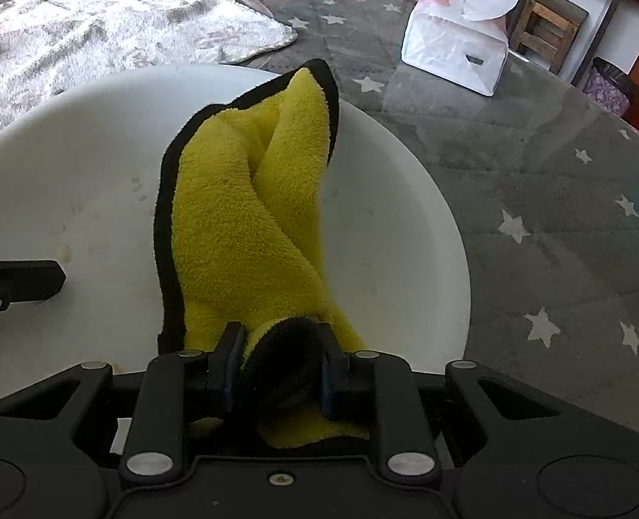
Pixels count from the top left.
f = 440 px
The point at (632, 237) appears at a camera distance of 28.6 centimetres.
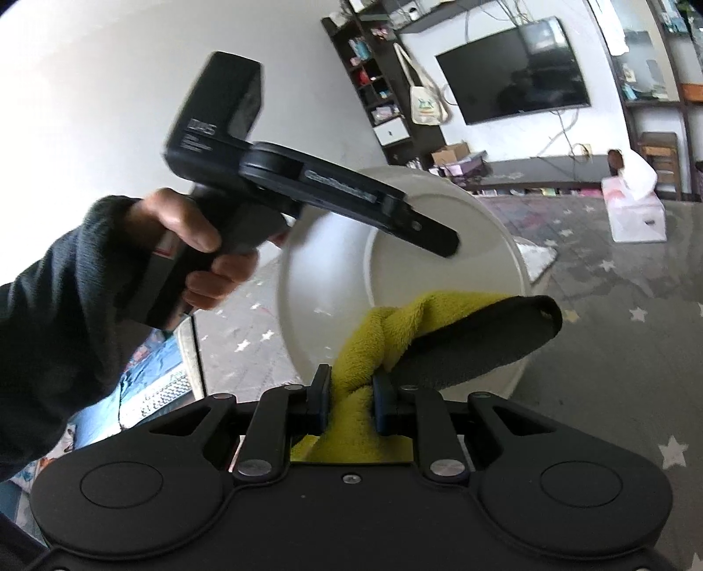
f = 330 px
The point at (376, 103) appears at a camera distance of 248.9 centimetres.
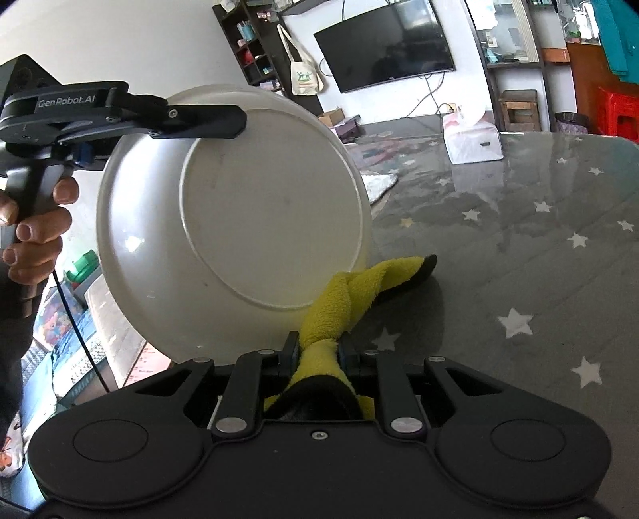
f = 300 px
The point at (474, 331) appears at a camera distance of 19.7 centimetres.
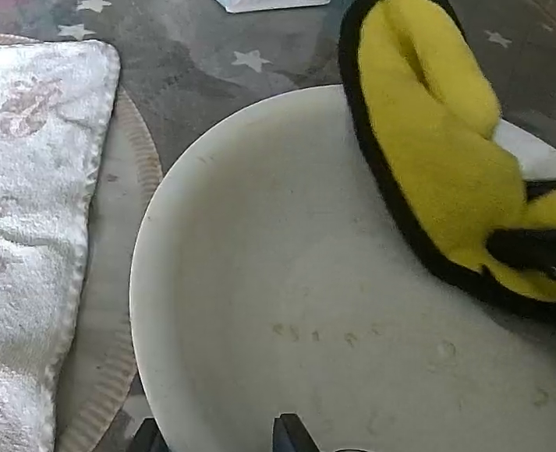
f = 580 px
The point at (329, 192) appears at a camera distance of 22.6 centimetres.
